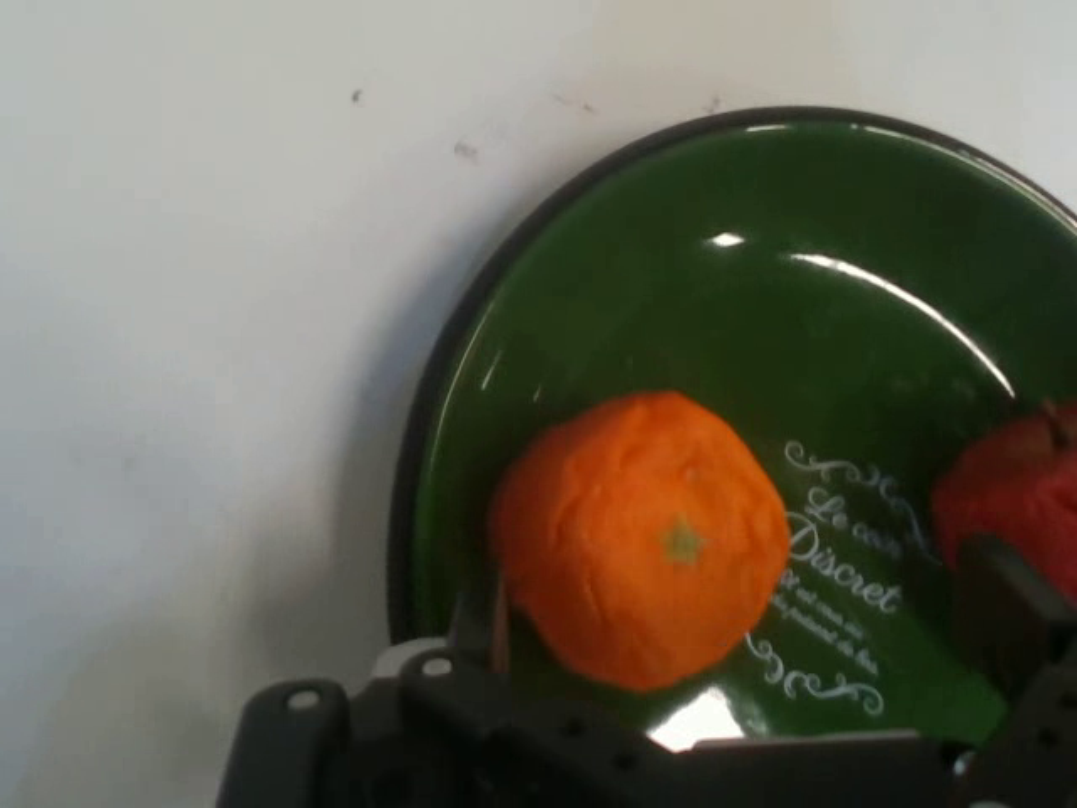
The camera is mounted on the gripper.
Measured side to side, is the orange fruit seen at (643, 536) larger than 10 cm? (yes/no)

No.

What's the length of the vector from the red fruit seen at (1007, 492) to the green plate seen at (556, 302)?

They're about 11.4 cm apart.

